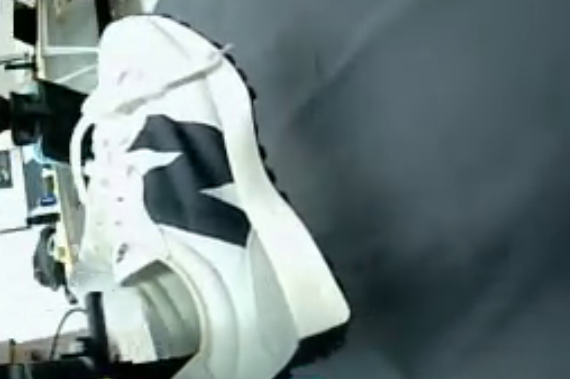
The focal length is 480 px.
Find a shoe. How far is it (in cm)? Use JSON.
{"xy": [187, 207], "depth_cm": 26.3}
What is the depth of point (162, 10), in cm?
73.0
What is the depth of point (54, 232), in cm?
272.7
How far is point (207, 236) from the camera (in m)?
0.26
